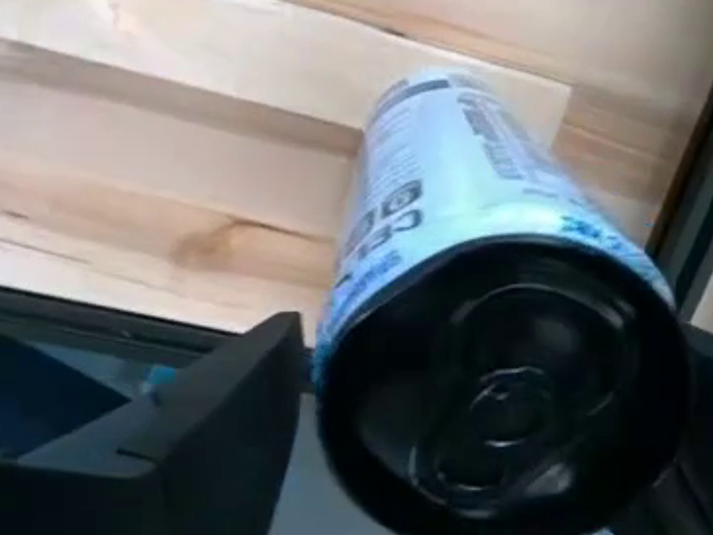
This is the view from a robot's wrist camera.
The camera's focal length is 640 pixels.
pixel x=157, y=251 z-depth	26 cm.
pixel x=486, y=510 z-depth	9 cm.
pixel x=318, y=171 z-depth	24 cm.
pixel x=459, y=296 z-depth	8 cm.
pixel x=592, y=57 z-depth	22 cm.
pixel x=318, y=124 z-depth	24 cm.
